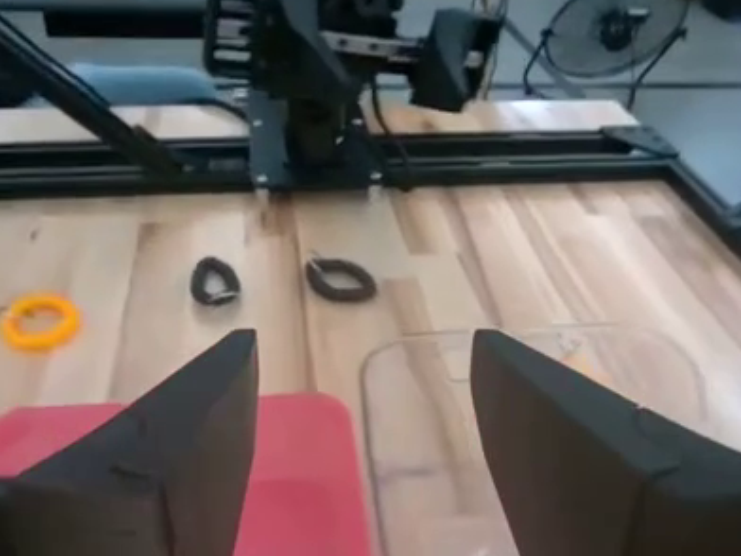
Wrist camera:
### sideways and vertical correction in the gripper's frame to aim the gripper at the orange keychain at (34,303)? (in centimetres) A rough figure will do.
22cm to the left; 14cm down

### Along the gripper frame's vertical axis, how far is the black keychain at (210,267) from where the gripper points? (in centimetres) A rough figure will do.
13cm down

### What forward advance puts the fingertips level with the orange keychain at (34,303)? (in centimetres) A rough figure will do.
approx. 32cm

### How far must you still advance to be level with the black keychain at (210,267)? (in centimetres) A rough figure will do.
approx. 37cm

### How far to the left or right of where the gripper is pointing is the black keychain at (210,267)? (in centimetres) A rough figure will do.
9cm to the left

